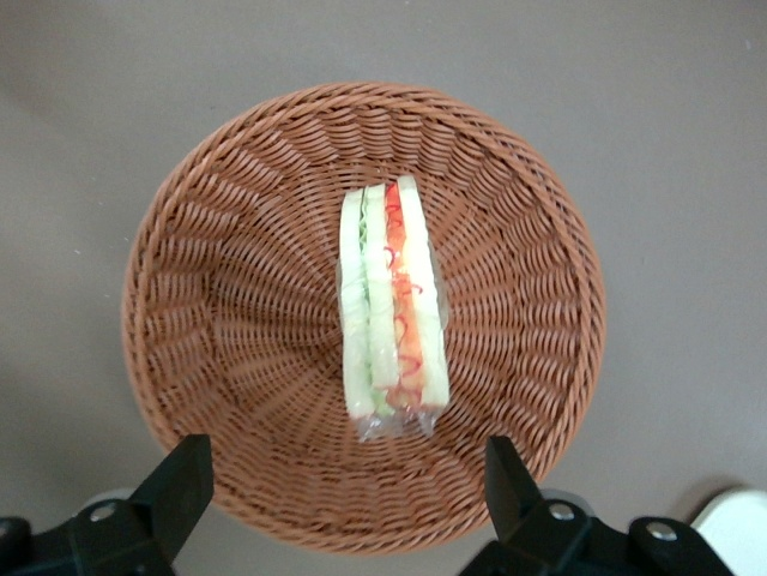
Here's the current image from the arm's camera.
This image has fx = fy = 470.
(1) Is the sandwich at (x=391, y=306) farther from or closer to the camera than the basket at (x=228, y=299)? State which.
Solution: closer
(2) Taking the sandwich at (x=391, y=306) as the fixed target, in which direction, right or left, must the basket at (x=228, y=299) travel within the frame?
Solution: right
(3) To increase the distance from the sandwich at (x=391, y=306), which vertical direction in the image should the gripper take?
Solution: down
